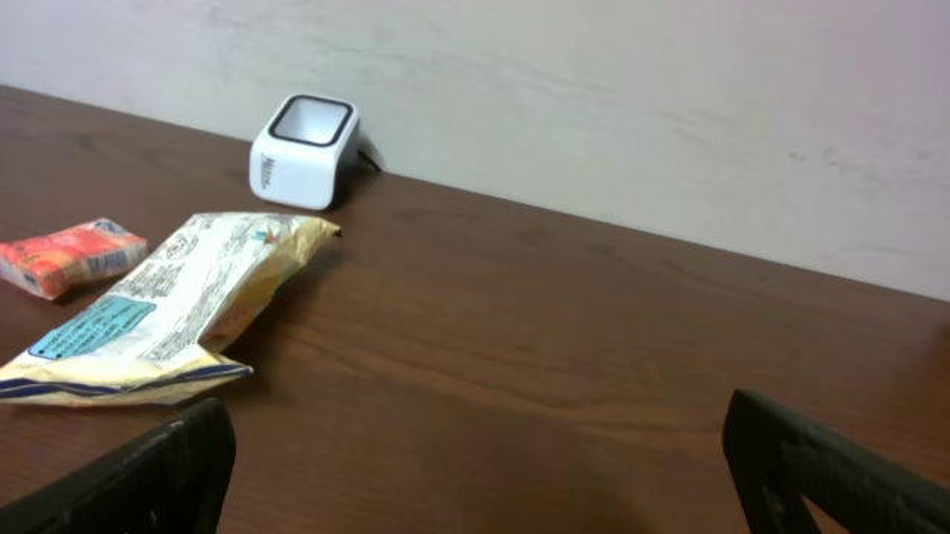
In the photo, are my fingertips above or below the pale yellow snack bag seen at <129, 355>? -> Below.
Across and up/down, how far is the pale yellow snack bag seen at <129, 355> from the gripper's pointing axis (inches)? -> 7.0 left and 2.9 down
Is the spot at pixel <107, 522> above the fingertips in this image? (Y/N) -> N.
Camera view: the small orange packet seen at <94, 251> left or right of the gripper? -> left
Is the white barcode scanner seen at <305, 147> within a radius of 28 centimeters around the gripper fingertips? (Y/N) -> N.
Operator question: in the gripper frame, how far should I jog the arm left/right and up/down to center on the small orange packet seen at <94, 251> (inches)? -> 10.3 left and 2.3 down
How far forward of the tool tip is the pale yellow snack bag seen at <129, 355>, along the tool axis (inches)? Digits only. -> 5.2
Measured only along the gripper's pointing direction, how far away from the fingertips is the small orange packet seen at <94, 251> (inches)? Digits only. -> 9.1
